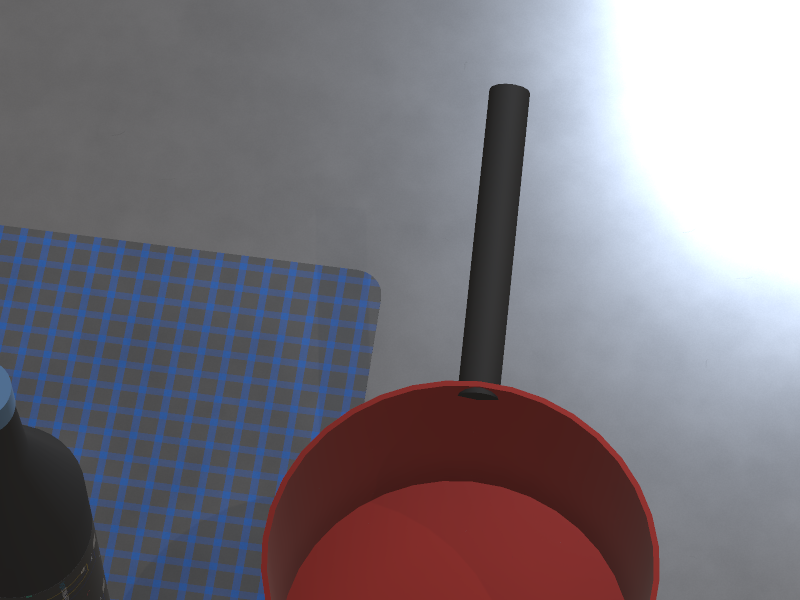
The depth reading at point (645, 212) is 5.7 ft.
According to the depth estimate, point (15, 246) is 5.6 ft from the camera.
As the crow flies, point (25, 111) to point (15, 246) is 0.3 ft.
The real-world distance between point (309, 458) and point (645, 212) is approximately 1.0 ft.
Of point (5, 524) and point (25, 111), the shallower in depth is point (5, 524).
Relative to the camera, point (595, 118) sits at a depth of 5.8 ft.
